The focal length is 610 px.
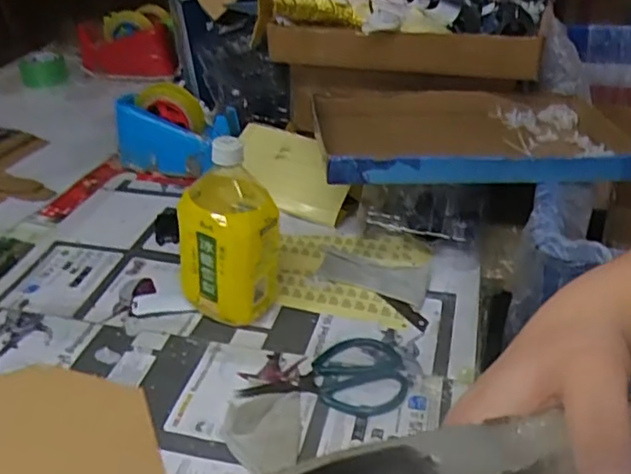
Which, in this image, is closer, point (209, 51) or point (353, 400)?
point (353, 400)

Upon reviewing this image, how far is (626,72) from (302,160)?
75.9 centimetres

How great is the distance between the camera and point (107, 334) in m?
0.681

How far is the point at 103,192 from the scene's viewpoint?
0.945 m

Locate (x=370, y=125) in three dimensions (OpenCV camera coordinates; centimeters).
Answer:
(7.4, -15.1, 82.9)

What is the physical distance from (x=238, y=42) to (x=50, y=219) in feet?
1.311

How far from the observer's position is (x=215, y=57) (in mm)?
1026

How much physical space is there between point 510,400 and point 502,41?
2.094 ft

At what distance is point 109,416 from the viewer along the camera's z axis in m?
0.224

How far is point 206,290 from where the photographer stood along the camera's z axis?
65.0 cm

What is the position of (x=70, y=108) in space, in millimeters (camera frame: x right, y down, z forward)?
(-524, -275, 1314)

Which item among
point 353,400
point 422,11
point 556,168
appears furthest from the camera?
point 422,11

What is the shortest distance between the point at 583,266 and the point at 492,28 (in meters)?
0.377

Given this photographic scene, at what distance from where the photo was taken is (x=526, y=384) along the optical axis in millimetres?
230

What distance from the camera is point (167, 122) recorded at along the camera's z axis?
960 mm

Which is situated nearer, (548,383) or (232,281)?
(548,383)

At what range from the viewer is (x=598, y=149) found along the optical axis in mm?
786

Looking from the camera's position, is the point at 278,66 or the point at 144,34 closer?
the point at 278,66

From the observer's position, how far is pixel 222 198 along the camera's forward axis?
0.667m

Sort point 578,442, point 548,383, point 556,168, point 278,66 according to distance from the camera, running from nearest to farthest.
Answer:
point 578,442 → point 548,383 → point 556,168 → point 278,66

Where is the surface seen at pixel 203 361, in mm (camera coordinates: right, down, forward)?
(-115, 128, 634)

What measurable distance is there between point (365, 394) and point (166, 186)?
52.4cm

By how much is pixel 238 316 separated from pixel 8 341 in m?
0.258
